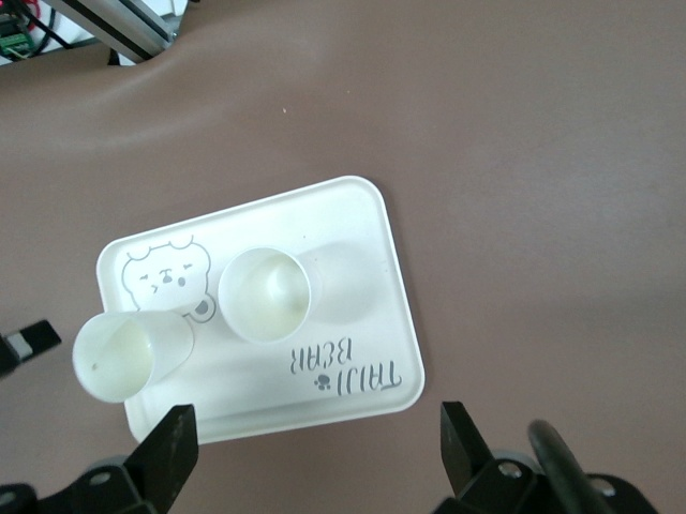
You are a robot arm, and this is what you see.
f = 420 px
**Question:** How far do I need to slide sideways to line up with the cup @ (x=124, y=350)?
**Answer:** 18.1cm to the left

**Question:** sideways offset the tray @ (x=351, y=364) vs gripper
**Answer:** 1.8cm to the right

**Question:** Please estimate how far the cup @ (x=124, y=350) lies ahead of the gripper tips along its pointing axis.
**Answer:** 19.6cm

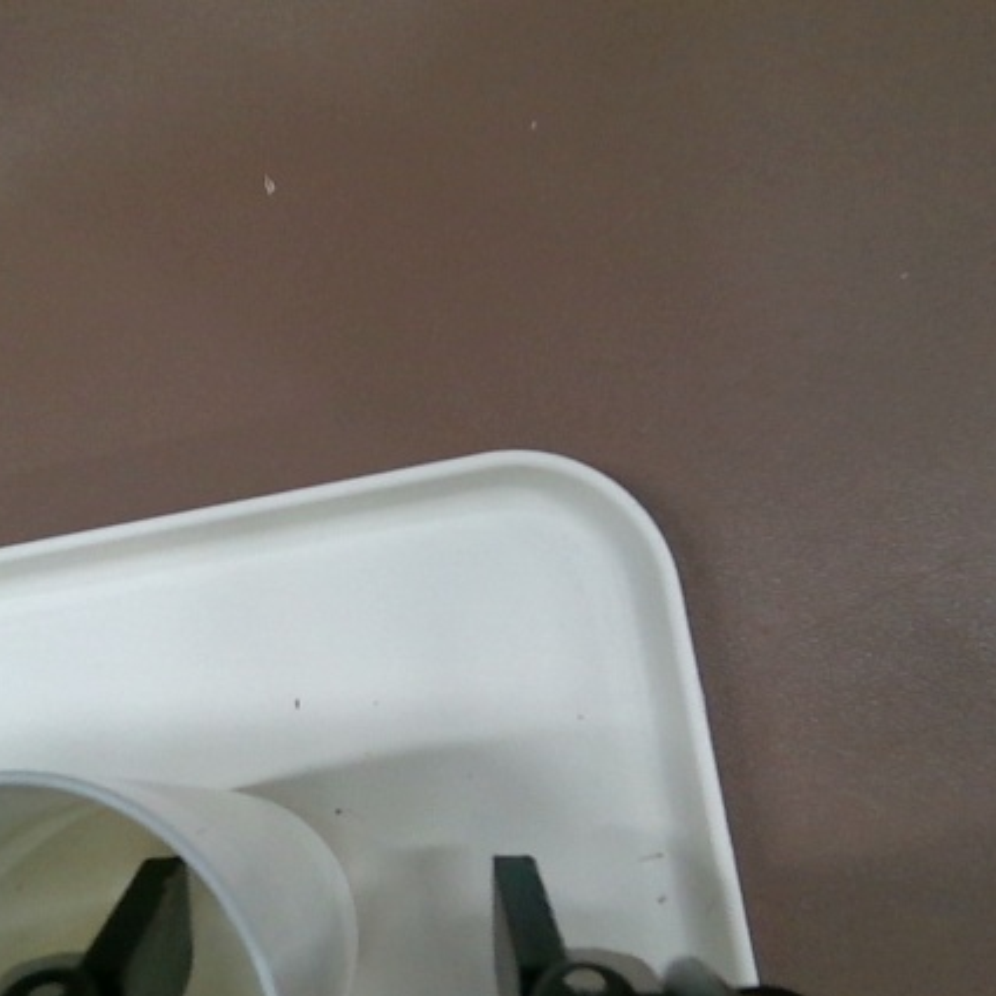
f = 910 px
**Question:** How far do I need to slide sideways to line up with the tray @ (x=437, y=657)?
**Answer:** 2.1cm to the right

**Question:** Please estimate how far the tray lies ahead of the gripper tips along its pointing axis.
**Answer:** 3.6cm

